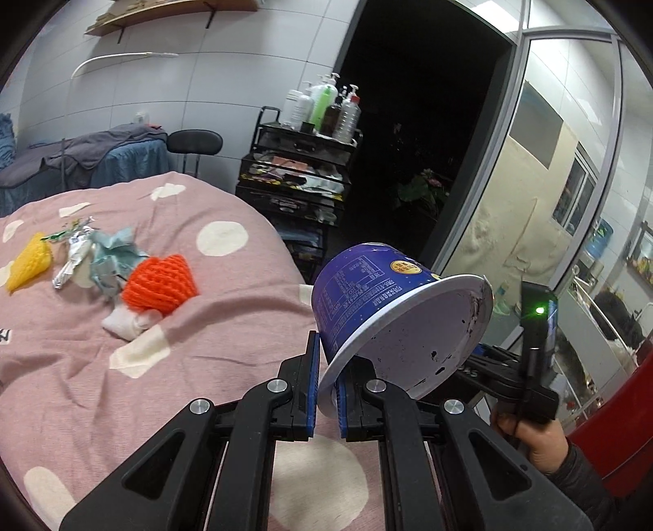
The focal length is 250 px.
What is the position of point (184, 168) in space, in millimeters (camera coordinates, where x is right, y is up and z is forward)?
(-726, 536, 1049)

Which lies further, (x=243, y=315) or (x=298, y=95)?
(x=298, y=95)

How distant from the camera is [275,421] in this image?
2.62 inches

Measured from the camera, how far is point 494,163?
1.154 metres

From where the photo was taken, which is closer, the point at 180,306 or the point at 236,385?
the point at 236,385

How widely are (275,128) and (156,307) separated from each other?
2.317 ft

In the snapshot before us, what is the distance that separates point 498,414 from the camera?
0.153m

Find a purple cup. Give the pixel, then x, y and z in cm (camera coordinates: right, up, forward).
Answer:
(367, 294), at (1.6, -0.8, 9.4)

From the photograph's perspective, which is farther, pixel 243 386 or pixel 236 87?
pixel 236 87

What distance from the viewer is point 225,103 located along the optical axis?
1.004 metres

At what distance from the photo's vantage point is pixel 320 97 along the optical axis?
29.20 inches

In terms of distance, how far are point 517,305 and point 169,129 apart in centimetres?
293.0

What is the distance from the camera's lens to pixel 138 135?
28.00 inches

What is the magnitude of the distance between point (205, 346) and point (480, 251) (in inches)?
70.11

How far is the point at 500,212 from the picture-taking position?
1.336 meters

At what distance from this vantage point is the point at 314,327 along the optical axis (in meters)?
0.205

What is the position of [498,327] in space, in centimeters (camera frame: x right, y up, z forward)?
(132.7, -42.2, 158.1)

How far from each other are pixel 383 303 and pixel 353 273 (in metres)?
0.028
